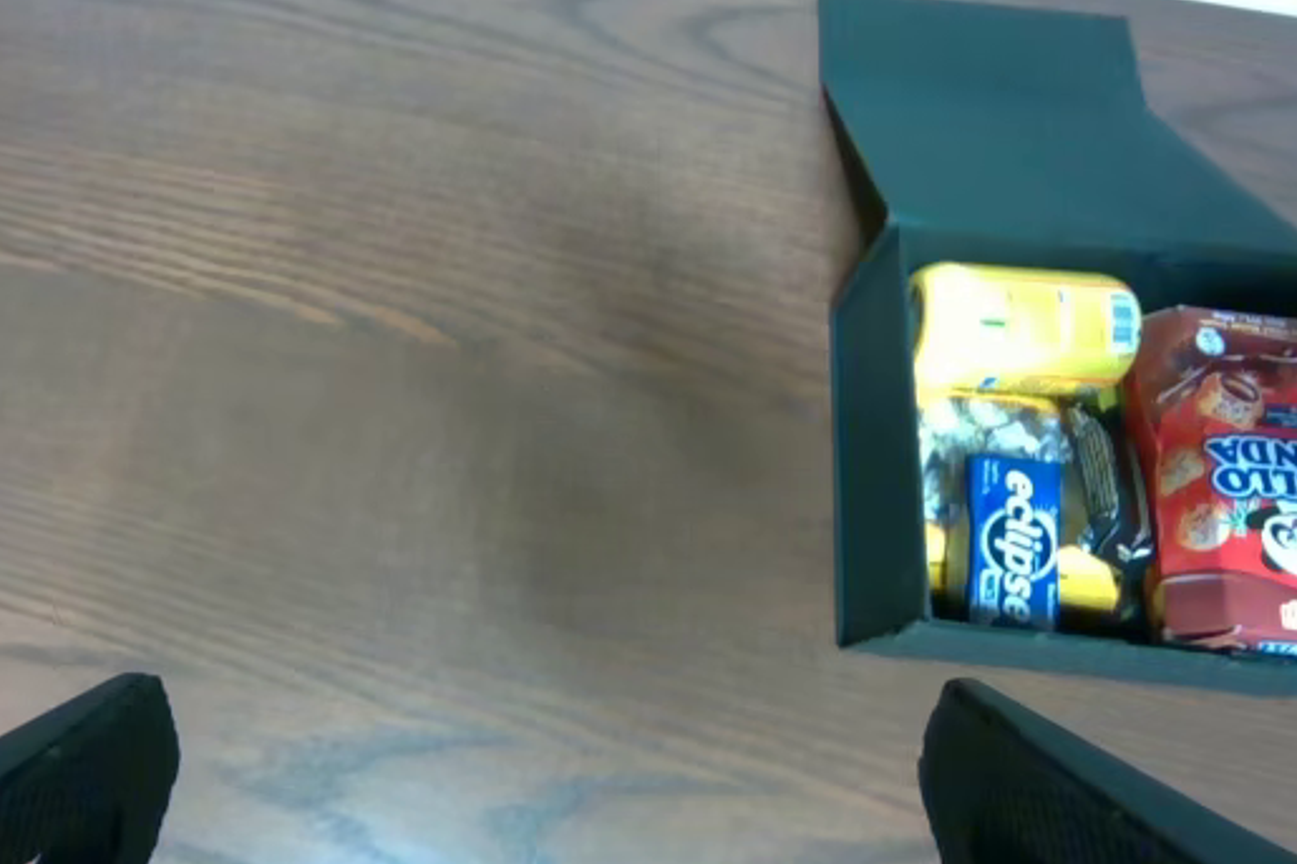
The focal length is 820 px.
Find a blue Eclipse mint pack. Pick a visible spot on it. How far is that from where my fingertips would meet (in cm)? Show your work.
Where the fingertips would meet: pixel (535, 723), depth ≈ 9.5 cm
Blue Eclipse mint pack: pixel (1016, 484), depth ≈ 33.9 cm
Ahead = object depth - fingertip depth = 33.9 - 9.5 = 24.4 cm
Right of the fingertips ≈ 19.8 cm
Down from the fingertips ≈ -1.3 cm
Distance = √(ahead² + right² + down²) = √(24.4² + 19.8² + (-1.3)²) = 31.4 cm
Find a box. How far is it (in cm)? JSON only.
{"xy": [1021, 167], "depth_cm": 41.9}
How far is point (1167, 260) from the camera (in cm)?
37.2
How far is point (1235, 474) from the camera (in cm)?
31.8
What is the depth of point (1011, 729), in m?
0.080
